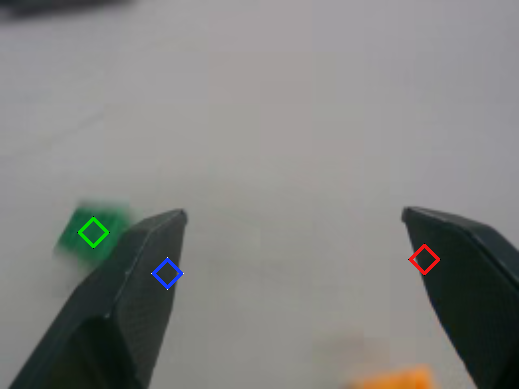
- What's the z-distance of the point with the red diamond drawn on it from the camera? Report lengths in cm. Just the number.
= 8.7
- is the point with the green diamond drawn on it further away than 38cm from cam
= no
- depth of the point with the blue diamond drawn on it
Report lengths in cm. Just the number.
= 8.1
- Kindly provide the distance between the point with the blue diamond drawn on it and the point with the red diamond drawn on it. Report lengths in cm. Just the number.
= 6.9
